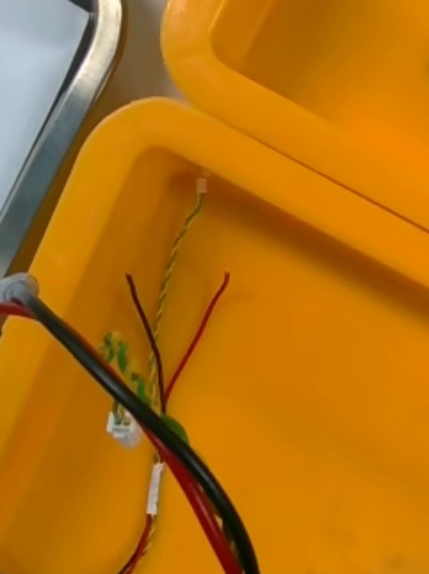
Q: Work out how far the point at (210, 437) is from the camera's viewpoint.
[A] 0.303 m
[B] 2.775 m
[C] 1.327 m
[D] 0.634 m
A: A
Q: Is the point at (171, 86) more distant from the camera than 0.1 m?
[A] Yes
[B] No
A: A
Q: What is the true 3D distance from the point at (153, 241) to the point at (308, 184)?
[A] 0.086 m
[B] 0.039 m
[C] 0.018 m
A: A
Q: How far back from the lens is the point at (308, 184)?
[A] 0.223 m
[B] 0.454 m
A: A
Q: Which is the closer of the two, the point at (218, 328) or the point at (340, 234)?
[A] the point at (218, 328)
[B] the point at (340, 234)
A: B
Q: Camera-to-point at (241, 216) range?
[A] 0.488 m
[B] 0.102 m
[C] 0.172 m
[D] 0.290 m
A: D
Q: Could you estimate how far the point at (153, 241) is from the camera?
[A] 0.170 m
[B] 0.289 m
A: B
